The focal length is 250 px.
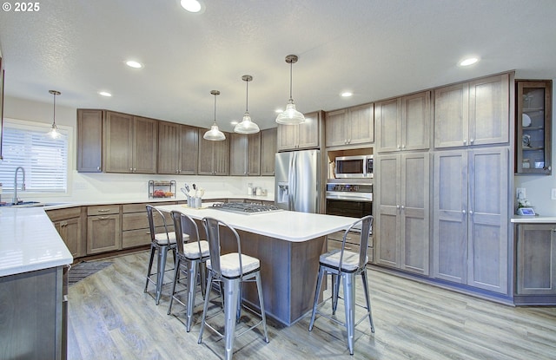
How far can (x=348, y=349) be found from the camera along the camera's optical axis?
1846 mm

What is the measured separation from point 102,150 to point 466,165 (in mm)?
5349

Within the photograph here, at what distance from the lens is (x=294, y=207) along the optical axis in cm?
418

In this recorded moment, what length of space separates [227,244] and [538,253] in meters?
3.32

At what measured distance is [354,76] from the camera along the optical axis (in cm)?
281

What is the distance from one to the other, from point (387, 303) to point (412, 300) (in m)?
0.31

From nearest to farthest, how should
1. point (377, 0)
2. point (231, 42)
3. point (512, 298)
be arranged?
point (377, 0) < point (231, 42) < point (512, 298)

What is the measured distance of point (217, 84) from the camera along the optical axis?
121 inches

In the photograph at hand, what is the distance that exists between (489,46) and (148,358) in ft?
12.2

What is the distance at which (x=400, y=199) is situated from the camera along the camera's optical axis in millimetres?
3398

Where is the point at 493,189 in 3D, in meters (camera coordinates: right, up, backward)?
(2.38, -0.11, -2.74)

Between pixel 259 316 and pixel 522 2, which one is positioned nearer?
pixel 522 2

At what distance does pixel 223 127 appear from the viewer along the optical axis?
5.54 m

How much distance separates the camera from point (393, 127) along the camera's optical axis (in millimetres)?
3457

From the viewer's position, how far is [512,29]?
1934 mm

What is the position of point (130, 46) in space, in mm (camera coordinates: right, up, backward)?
(-1316, 1195, -2213)

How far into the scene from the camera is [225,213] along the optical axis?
2582mm

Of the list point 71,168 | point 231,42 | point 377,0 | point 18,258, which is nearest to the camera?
point 18,258

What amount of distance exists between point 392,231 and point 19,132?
5.69 meters

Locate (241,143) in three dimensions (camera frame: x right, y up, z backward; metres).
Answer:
(-0.88, 0.87, -5.92)

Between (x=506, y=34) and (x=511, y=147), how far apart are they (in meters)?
1.24

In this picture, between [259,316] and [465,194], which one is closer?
[259,316]

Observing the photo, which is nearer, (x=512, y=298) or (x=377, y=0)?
(x=377, y=0)
